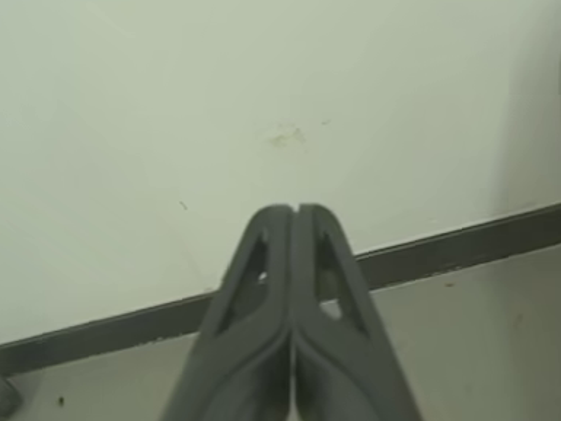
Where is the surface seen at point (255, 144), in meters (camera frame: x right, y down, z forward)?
(-0.024, -0.065, 0.705)

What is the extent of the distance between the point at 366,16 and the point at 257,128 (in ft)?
0.504

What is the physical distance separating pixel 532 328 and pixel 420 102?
0.818 ft

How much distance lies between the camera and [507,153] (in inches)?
27.04

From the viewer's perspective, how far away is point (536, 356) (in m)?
0.668

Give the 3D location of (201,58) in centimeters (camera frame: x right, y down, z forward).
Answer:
(-7.0, -13.6, 64.7)

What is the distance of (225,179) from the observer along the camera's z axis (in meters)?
0.735

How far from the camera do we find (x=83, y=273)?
2.762 ft

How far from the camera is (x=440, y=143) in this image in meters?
0.684

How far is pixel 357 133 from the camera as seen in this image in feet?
2.249

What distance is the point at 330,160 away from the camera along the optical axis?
0.710 m

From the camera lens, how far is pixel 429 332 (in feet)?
2.436

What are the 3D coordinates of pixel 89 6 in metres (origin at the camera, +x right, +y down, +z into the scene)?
(-0.164, -0.176, 0.625)

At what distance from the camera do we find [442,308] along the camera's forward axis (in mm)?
760
